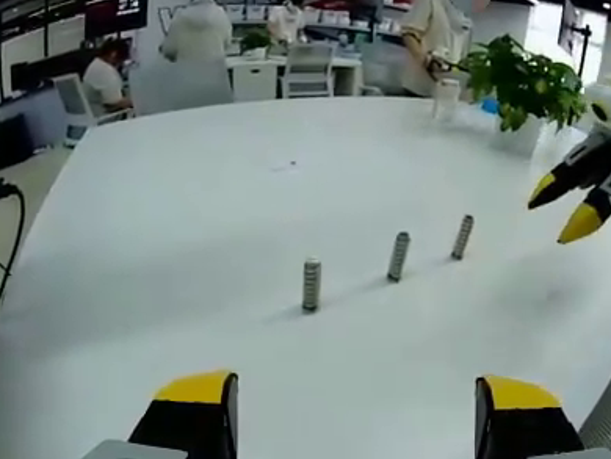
**camera to the surface at (223, 260) distance pls
Answer in a sentence.**
Relative to the camera, the surface at (223, 260) sits at a depth of 14.7 inches.

**In three-dimensional space, how far apart are the surface at (113, 307) and the surface at (328, 19)? Answer in a sentence.**
The surface at (328, 19) lies at a distance from the surface at (113, 307) of about 230.0 inches.

**Does the camera see the surface at (113, 307) from a shorter distance than the surface at (86, 202)?**
yep

